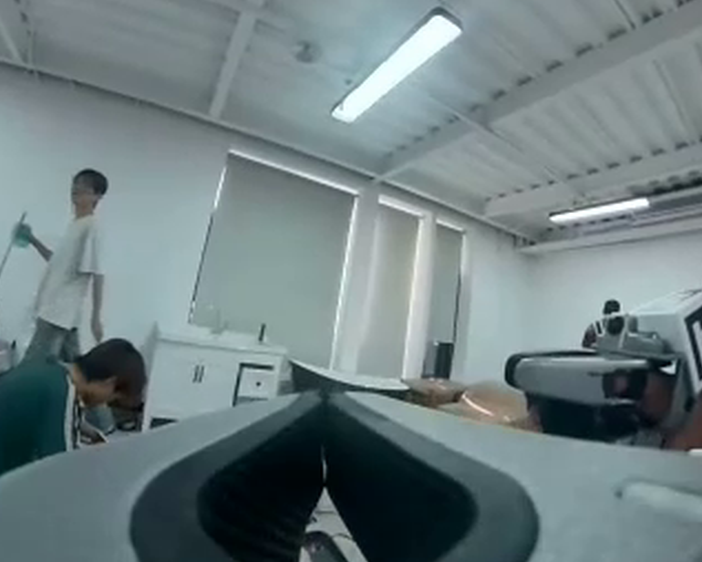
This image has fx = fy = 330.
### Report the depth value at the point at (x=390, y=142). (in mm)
3277 mm

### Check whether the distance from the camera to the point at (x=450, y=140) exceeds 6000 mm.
no

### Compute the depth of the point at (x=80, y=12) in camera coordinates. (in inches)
60.5 in

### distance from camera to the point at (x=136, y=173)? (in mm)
2598 mm

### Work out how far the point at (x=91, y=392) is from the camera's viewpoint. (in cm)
103.9 cm

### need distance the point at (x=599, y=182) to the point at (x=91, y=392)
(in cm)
446.1 cm

